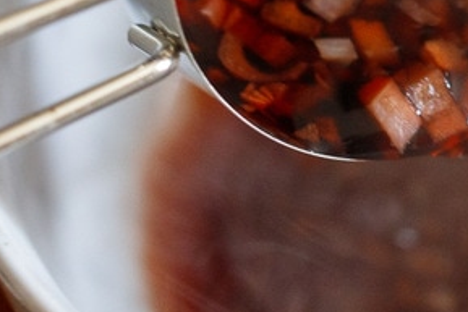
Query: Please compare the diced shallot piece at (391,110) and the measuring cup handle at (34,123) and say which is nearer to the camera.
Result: The measuring cup handle, I think.
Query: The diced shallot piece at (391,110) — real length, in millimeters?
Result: Probably 11 mm.
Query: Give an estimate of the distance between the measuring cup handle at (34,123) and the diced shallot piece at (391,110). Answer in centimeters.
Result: 6 cm or so.
